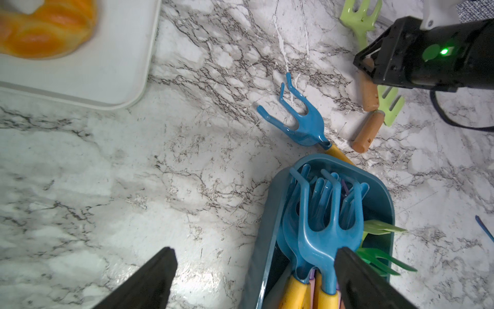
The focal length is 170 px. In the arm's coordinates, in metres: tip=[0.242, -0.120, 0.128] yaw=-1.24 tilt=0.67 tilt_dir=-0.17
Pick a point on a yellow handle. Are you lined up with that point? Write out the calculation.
Yellow handle: at (333, 149)
Where the gripper would land, going straight down: (217, 213)
Error right in the picture ≈ 0.162 m
Error up in the picture ≈ 0.078 m
Picture right, in the arm's axes = (cos(yaw), sin(yaw)) = (cos(-1.24), sin(-1.24)) = (0.325, -0.946)
Picture up, in the arm's axes = (-sin(yaw), cos(yaw)) = (0.946, 0.325)
Move = error right · picture right + error up · picture up = 0.162 · (0.325, -0.946) + 0.078 · (0.946, 0.325) = (0.126, -0.128) m
Target = tip + move = (0.242, -0.120) + (0.126, -0.128) = (0.368, -0.248) m
Distance to move = √(0.126² + (-0.128)²) = 0.180 m
Lined up (within 0.02 m)? 0.180 ≥ 0.02, so no
